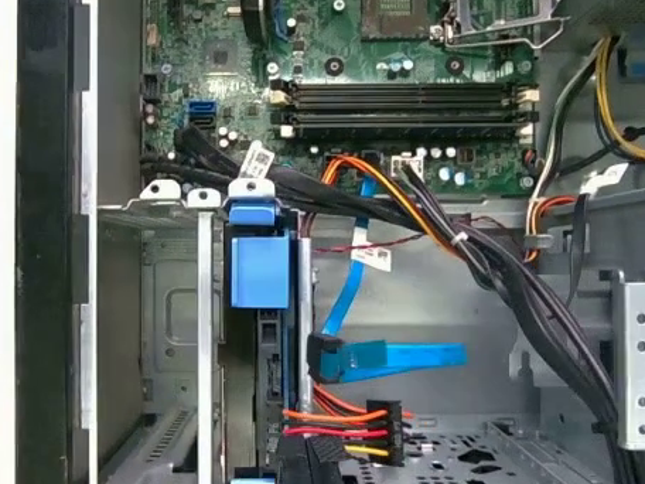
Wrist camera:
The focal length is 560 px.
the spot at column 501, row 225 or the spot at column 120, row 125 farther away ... the spot at column 501, row 225
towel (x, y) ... not in frame
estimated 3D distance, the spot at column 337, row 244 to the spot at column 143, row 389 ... 156 millimeters
